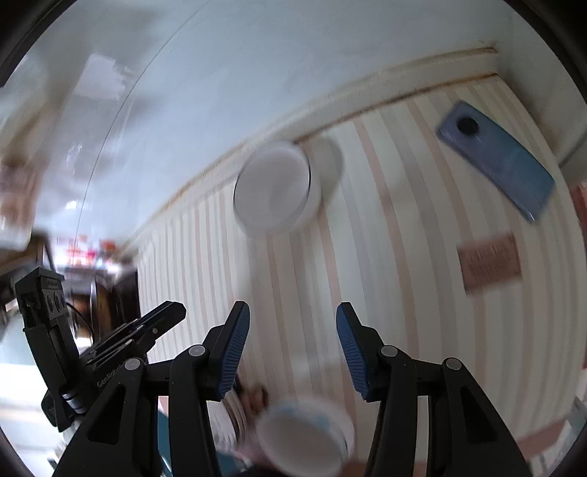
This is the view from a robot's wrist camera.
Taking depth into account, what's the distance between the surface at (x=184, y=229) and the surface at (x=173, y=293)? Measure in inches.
5.9 in

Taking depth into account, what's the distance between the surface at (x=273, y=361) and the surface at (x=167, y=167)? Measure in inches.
13.8 in

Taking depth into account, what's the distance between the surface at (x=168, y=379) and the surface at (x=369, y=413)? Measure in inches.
10.1 in

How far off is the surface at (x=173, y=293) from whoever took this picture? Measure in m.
Looks like 0.456 m.

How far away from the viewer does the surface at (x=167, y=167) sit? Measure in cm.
The surface at (x=167, y=167) sits about 32.1 cm away.

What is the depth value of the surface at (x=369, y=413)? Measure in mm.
The depth is 212 mm.

